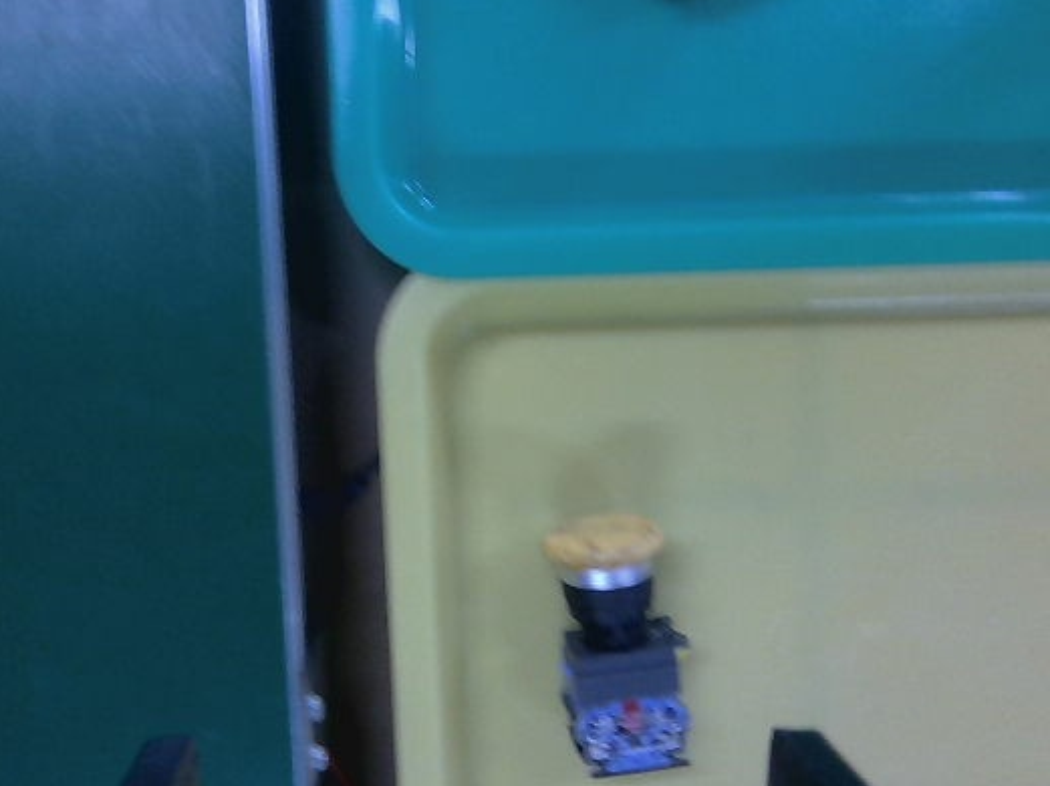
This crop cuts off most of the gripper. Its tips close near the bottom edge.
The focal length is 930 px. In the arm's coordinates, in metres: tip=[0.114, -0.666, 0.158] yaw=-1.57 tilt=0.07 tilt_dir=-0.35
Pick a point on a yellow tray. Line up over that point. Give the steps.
Yellow tray: pixel (833, 438)
Going straight down, the gripper lands at: (440, 592)
Error right in the image: about 0.133 m
Error up in the image: about 0.046 m
Image right, in the arm's axes = (cos(yaw), sin(yaw)) = (cos(-1.57), sin(-1.57)) = (0.001, -1.000)
Image up, in the arm's axes = (-sin(yaw), cos(yaw)) = (1.000, 0.001)
Move = error right * image right + error up * image up = 0.133 * (0.001, -1.000) + 0.046 * (1.000, 0.001) = (0.046, -0.133) m
Goal = tip + move = (0.114, -0.666) + (0.046, -0.133) = (0.160, -0.799) m
Length of the move = sqrt(0.046^2 + (-0.133)^2) = 0.141 m
Already lined up (within 0.02 m)? 0.141 >= 0.02, so no
